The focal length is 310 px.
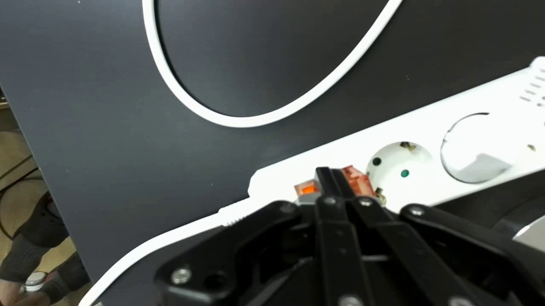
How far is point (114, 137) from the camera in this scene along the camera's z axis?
223 millimetres

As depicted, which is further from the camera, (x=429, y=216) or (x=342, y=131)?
(x=342, y=131)

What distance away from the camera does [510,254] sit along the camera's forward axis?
96mm

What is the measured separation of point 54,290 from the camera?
102.7 cm

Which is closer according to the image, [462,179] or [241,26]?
[462,179]

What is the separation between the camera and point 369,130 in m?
0.201

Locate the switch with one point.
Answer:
(307, 189)

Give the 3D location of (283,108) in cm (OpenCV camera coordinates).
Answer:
(0.7, -3.1, 20.7)

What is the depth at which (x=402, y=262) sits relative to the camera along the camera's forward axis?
0.284 ft

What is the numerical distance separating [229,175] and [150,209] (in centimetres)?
6.6

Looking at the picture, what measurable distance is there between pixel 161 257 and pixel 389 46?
0.223 m

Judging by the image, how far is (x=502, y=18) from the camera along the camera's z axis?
191 mm

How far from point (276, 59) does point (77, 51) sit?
13.5 centimetres

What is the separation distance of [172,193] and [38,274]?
3.796 feet

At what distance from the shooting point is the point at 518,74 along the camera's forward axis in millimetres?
192

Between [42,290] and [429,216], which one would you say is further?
[42,290]

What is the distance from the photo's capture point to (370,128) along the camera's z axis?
0.671 feet

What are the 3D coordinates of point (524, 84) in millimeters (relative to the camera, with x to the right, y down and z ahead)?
(138, -39, 172)
